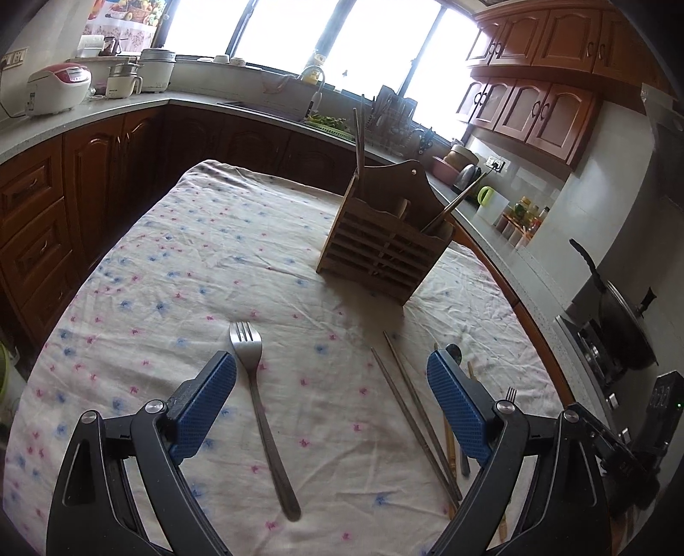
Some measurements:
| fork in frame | Yes |
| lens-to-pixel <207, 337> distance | 22 centimeters |
